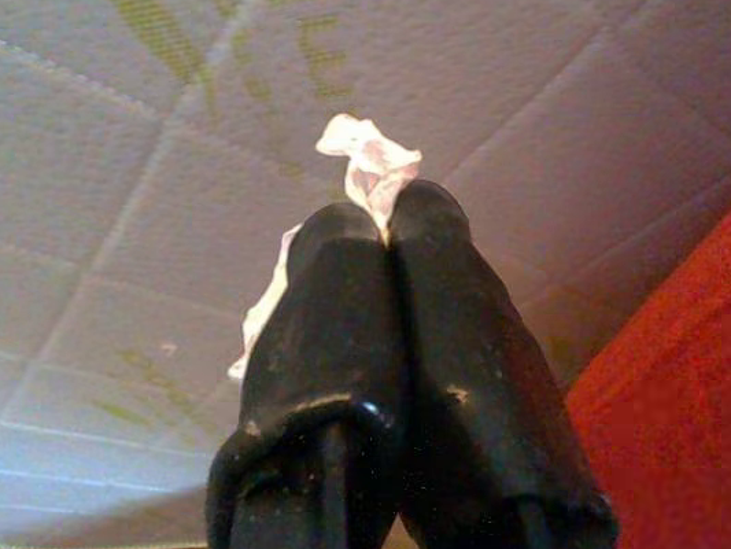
**Judging by depth only, is the point at column 11, row 122 nearer to the viewer than the point at column 233, row 206?
(A) No
(B) Yes**
B

**What's the range from the camera to the point at column 498, row 290?
(A) 103 millimeters
(B) 46 millimeters
(C) 69 millimeters**
C

**Now determine: the point at column 137, row 191 or the point at column 440, row 268, which is farther from the camera?
(A) the point at column 137, row 191
(B) the point at column 440, row 268**
A

**Work out how far the point at column 157, row 205 is from the camera's viewpoint.
(A) 130 millimeters
(B) 88 millimeters
(C) 284 millimeters
(D) 192 millimeters**
D

**Based on this photo, what's the distance between the point at column 157, row 205 and the point at column 137, row 191 in millimeters?**
8 millimeters.

**Are the camera and the point at column 189, row 229 separated by more than 500 millimeters?
(A) Yes
(B) No**
B

**Estimate the true distance between the point at column 498, row 290 and the point at column 189, row 229.
(A) 159 millimeters
(B) 64 millimeters
(C) 101 millimeters**
A

